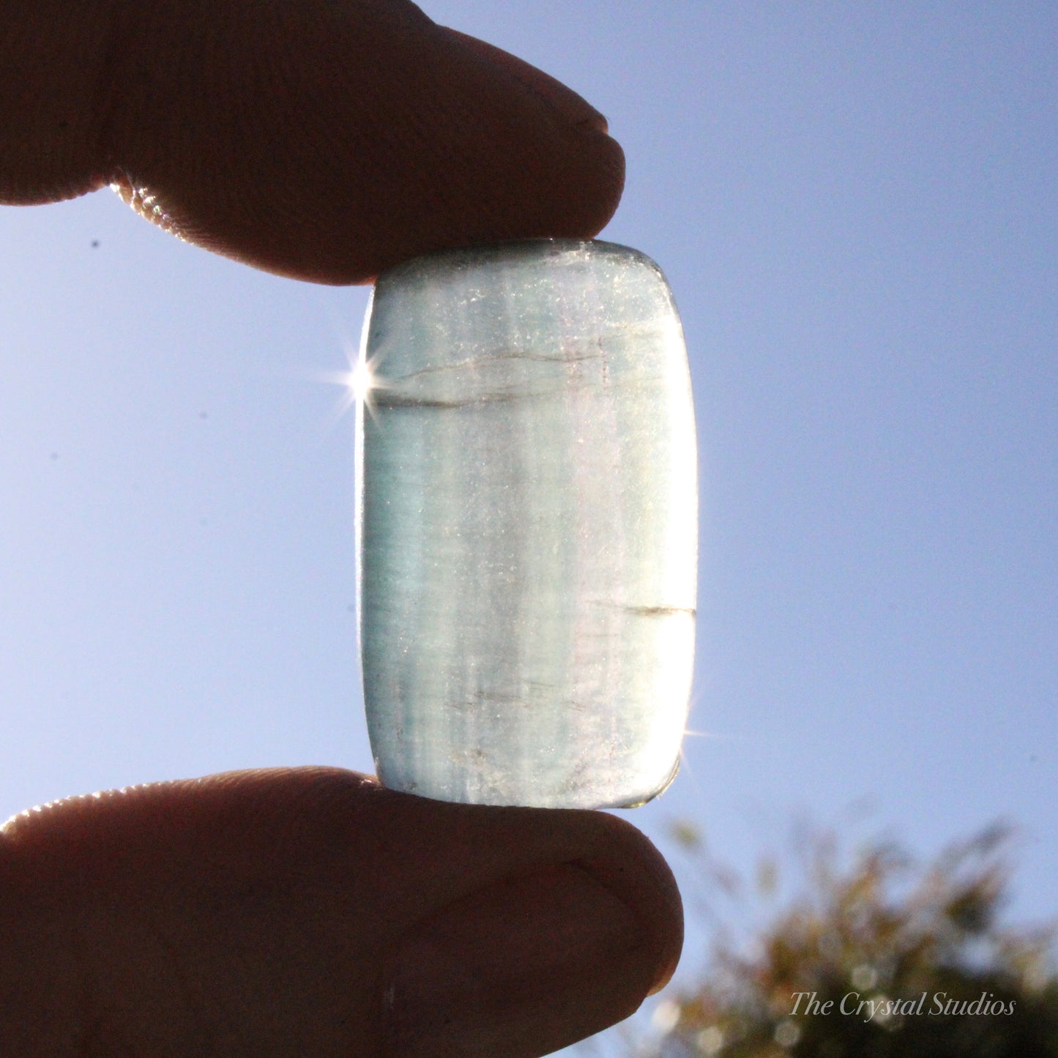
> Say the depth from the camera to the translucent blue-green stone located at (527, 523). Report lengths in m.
0.097
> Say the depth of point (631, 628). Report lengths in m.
0.099
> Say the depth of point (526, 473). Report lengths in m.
0.097
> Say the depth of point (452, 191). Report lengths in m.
0.096
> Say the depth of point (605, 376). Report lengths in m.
0.099
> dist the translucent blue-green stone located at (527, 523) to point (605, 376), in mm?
10
